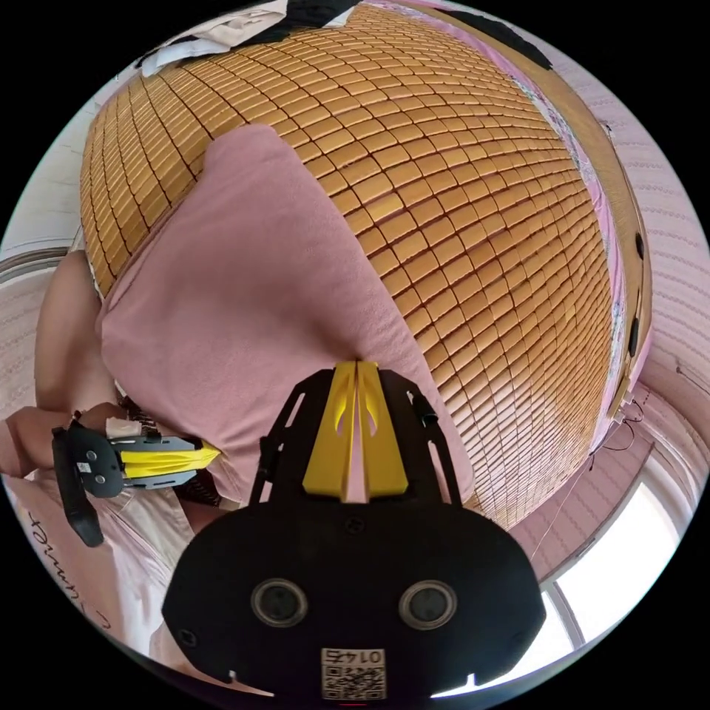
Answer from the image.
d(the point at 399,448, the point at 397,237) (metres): 0.169
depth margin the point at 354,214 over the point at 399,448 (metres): 0.079
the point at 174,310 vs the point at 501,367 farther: point at 501,367
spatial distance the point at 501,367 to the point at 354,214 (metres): 0.242
